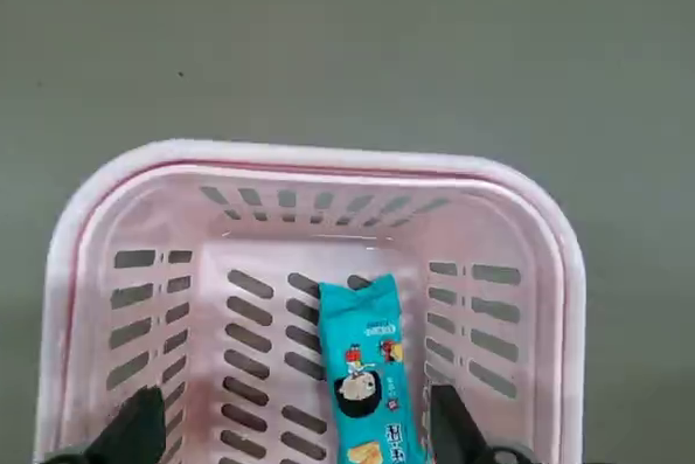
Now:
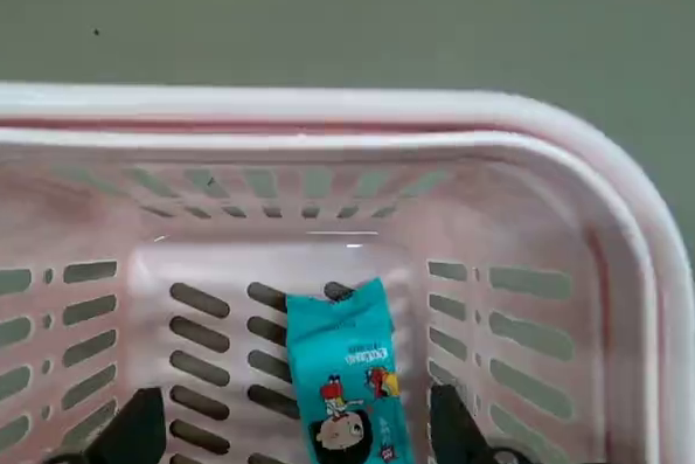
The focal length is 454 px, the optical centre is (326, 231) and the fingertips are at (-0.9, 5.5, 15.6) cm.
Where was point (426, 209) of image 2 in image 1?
[430, 224]
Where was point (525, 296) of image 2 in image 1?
[494, 284]
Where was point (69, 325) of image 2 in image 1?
[169, 293]
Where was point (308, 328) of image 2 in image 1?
[336, 308]
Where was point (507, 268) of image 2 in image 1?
[484, 265]
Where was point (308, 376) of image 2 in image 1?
[335, 344]
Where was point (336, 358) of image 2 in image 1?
[357, 331]
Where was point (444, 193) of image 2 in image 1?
[443, 213]
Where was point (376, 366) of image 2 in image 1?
[387, 338]
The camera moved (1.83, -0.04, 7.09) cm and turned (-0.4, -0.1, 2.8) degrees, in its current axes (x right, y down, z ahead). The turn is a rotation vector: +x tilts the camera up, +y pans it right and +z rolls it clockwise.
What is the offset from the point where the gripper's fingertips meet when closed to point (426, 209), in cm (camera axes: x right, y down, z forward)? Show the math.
Same point in image 1: (430, 224)
Lens distortion: small
Corrected for the turn = (430, 224) rotated by (0.4, 0.1, -2.8) degrees = (430, 216)
Shift in y = 216 − 209 = 7 px, too small to triangulate
Depth by eye ≈ 18.9 cm
Right of the camera = (x − centre x) × depth / focal length = (426 − 326) × 18.9 / 454 = 4.2 cm
Down from the camera = (y − centre y) × depth / focal length = (209 − 231) × 18.9 / 454 = -0.9 cm
From the fingertips = (right, down, depth) − fingertips = (4.2, -0.9, 18.9) − (-0.9, 5.5, 15.6) = (5.1, -6.4, 3.3) cm
Would closing now pinch that exact spot? no
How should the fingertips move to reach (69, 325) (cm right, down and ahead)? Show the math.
Same point in image 1: (169, 293)
Lens distortion: small
Corrected for the turn = (169, 293) rotated by (0.4, 0.1, -2.8) degrees = (173, 297)
Shift in x = 173 − 69 = 104 px
Pixels from centre = 173 − 326 = -153 px
Depth = (focal length × move right − pixels from centre × move ahead) / shift = (454 × 1.83 − (-153) × 7.09) / 104 = (830.82 − (-1084.77)) / 104 = 1915.59 / 104 = 18.4 cm
Right of the camera = (x − centre x) × depth / focal length = (69 − 326) × 18.4 / 454 = -10.4 cm
Down from the camera = (y − centre y) × depth / focal length = (325 − 231) × 18.4 / 454 = 3.8 cm
From the fingertips = (right, down, depth) − fingertips = (-10.4, 3.8, 18.4) − (-0.9, 5.5, 15.6) = (-9.5, -1.7, 2.8) cm
Would closing now pinch that exact spot? no
